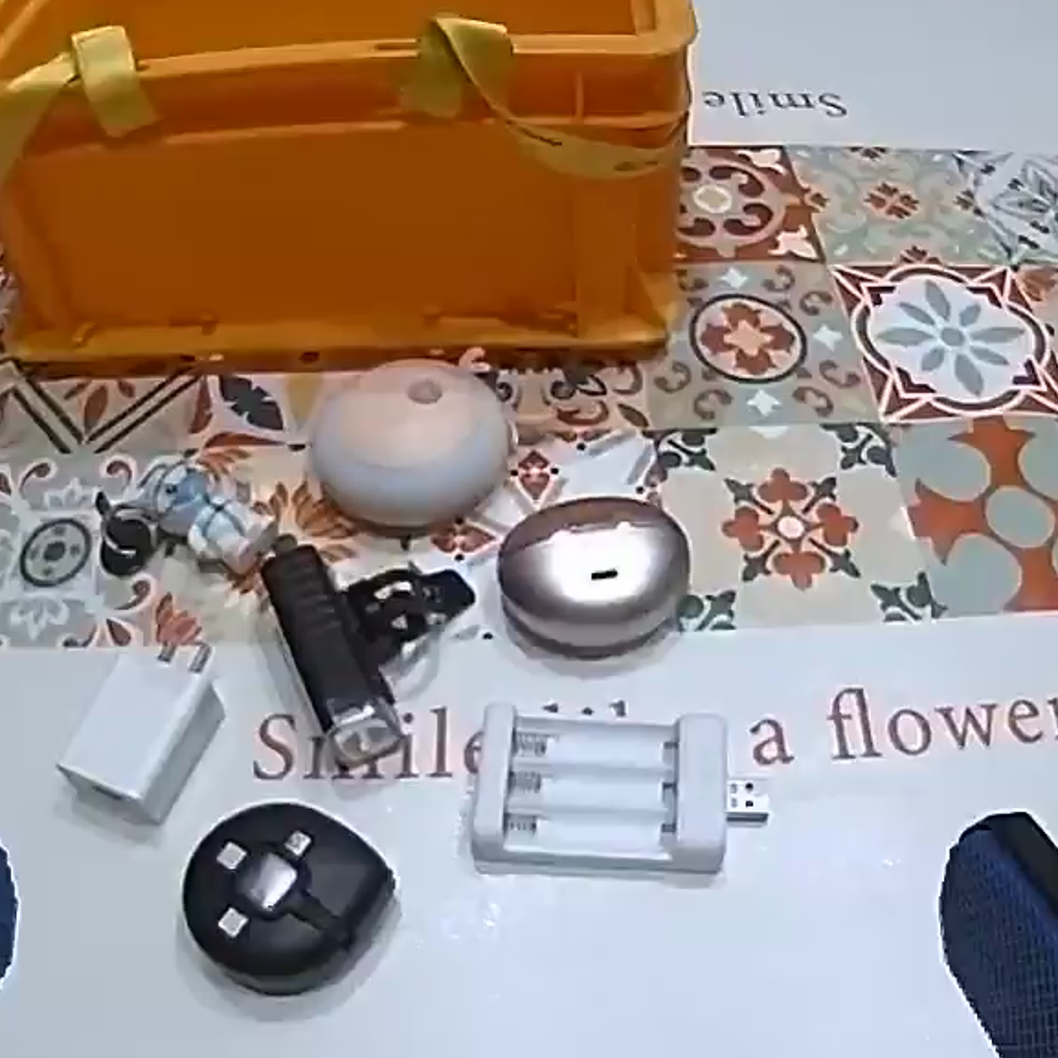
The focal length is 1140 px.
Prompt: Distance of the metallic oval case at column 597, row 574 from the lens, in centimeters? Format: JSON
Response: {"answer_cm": 36.3}

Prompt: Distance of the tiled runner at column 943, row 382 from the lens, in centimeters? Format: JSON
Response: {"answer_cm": 44.6}

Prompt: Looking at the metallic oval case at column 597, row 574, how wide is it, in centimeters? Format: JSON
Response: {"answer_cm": 6.3}

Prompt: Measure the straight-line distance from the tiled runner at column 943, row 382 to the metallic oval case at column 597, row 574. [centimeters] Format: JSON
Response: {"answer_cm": 19.2}

